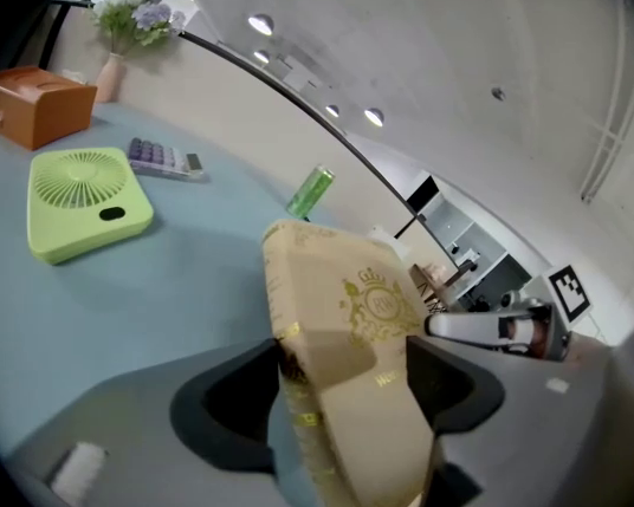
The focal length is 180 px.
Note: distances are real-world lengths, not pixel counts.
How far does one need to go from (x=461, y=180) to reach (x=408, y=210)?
2934 mm

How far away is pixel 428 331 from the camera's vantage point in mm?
144

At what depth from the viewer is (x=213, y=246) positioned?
0.228 meters

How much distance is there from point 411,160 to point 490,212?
2220mm

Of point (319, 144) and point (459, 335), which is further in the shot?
point (319, 144)

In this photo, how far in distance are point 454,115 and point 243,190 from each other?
14.362 feet

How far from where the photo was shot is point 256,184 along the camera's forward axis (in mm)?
461

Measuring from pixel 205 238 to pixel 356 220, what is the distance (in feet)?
2.431

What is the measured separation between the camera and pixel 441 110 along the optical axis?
253.0cm

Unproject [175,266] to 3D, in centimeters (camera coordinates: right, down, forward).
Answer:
(-15.4, 1.4, 17.1)

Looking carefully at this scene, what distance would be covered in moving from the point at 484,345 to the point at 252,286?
0.862 feet

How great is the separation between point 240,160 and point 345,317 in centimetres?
60.1

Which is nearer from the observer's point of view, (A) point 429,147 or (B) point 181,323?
(B) point 181,323

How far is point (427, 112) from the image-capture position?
2.859 meters

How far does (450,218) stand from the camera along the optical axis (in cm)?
413.1

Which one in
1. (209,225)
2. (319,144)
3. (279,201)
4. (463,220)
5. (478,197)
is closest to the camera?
(209,225)

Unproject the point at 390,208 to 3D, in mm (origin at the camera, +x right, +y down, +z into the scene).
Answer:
(385, -239, 871)

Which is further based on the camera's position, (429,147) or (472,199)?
(429,147)

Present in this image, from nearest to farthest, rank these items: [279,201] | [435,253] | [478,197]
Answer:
1. [279,201]
2. [435,253]
3. [478,197]

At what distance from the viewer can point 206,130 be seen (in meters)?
0.440

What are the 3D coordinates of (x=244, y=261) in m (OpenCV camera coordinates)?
(-0.103, 0.012, 0.246)

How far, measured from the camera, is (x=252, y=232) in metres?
0.310

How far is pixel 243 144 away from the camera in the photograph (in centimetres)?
50.5
